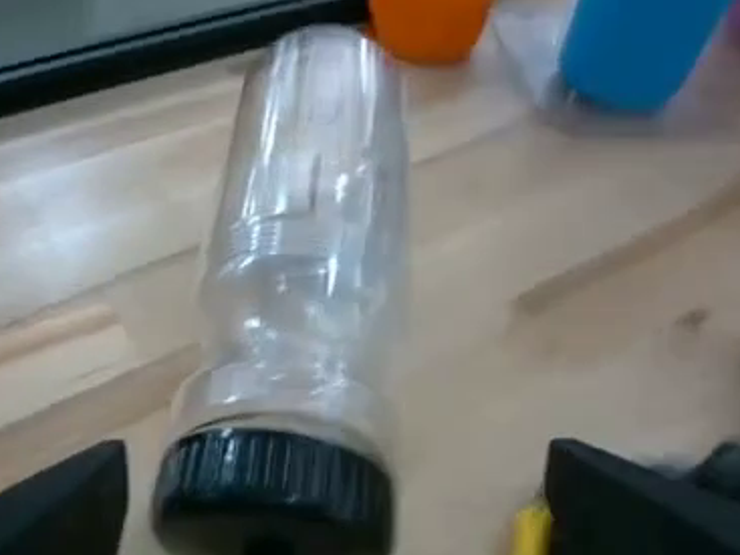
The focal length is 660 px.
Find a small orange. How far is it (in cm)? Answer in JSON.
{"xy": [408, 17], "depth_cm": 37.4}
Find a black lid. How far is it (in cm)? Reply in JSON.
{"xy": [273, 501], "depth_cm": 13.8}
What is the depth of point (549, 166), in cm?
33.8
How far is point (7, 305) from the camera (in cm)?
26.6
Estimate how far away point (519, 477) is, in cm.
23.0
